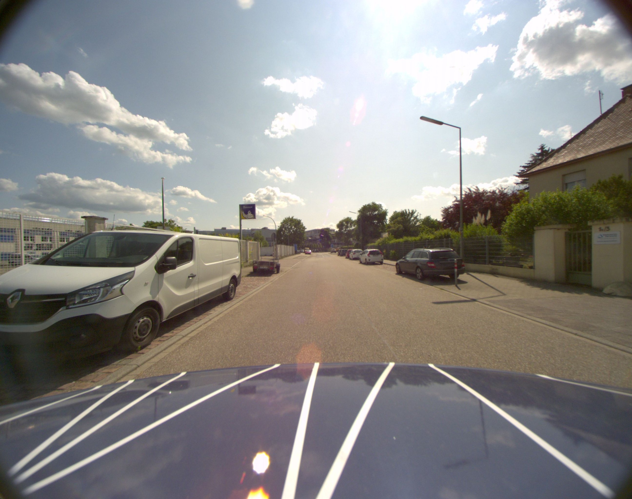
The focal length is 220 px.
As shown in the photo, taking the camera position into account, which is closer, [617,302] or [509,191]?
[617,302]

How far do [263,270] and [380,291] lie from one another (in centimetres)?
1006

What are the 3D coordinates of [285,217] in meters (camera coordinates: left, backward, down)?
(10.64, -75.53, -11.55)

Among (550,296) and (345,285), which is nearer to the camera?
(550,296)

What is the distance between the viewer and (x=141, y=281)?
3.45 metres

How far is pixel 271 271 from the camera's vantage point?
16414mm

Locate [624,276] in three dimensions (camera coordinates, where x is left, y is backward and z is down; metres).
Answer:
(-8.66, -6.25, 0.68)

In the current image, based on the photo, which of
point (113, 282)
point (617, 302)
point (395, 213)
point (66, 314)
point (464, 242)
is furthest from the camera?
point (395, 213)

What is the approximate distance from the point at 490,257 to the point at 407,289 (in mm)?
7765

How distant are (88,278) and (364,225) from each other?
4545 centimetres

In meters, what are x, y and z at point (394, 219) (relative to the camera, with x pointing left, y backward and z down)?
(-18.26, -52.72, -7.81)

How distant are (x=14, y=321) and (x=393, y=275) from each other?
1344 cm

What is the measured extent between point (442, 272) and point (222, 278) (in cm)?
844

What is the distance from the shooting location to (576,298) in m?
6.46

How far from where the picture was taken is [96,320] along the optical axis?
2830mm

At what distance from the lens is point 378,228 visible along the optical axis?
45384mm

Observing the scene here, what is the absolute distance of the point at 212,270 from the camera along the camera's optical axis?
5.62 metres

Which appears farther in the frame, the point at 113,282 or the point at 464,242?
the point at 464,242

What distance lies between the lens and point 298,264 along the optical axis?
24.8m

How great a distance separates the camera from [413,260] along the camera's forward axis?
11.2 meters

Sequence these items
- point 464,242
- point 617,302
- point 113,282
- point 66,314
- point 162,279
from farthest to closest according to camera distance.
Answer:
point 464,242 > point 617,302 > point 162,279 > point 113,282 > point 66,314

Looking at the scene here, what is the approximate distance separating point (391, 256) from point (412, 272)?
50.2 feet

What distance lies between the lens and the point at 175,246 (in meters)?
4.27
